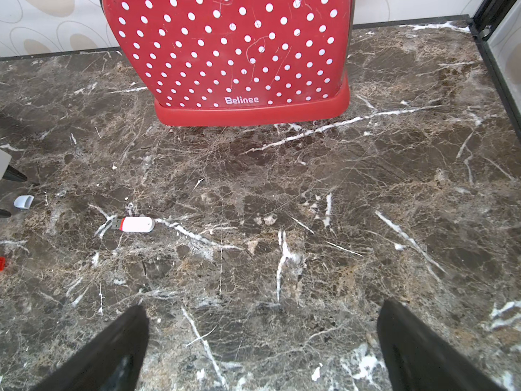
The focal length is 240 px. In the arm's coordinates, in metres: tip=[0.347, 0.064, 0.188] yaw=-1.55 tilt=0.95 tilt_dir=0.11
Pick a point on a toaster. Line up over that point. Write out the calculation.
Toaster: at (231, 47)
Spot straight below the gripper: (286, 314)
Offset right in the picture ≈ -0.044 m
Offset up in the picture ≈ 0.222 m
Picture right, in the arm's axes = (cos(yaw), sin(yaw)) = (cos(-1.55), sin(-1.55)) = (0.021, -1.000)
Picture up, in the arm's axes = (-sin(yaw), cos(yaw)) = (1.000, 0.021)
Move = offset right · picture right + offset up · picture up = -0.044 · (0.021, -1.000) + 0.222 · (1.000, 0.021) = (0.221, 0.049) m
New position = tip + move = (0.347, 0.064) + (0.221, 0.049) = (0.568, 0.113) m
Length of the move = √(0.221² + 0.049²) = 0.226 m
Lined up to begin with (within 0.02 m)? 0.226 ≥ 0.02, so no
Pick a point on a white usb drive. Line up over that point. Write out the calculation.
White usb drive: at (135, 224)
Spot straight below the gripper: (286, 314)
Offset right in the picture ≈ -0.188 m
Offset up in the picture ≈ 0.091 m
Picture right, in the arm's axes = (cos(yaw), sin(yaw)) = (cos(-1.55), sin(-1.55)) = (0.021, -1.000)
Picture up, in the arm's axes = (-sin(yaw), cos(yaw)) = (1.000, 0.021)
Move = offset right · picture right + offset up · picture up = -0.188 · (0.021, -1.000) + 0.091 · (1.000, 0.021) = (0.087, 0.190) m
New position = tip + move = (0.347, 0.064) + (0.087, 0.190) = (0.434, 0.254) m
Length of the move = √(0.087² + 0.190²) = 0.209 m
Lined up to begin with (within 0.02 m)? 0.209 ≥ 0.02, so no
